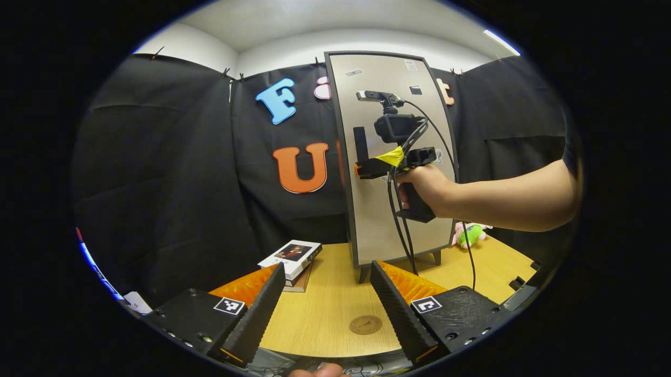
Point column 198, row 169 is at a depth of 63.2 cm.
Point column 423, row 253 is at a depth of 51.6 cm.
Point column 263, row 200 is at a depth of 90.9 cm.
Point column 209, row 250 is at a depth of 64.3 cm.
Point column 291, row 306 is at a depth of 43.9 cm.
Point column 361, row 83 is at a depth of 41.1 cm.
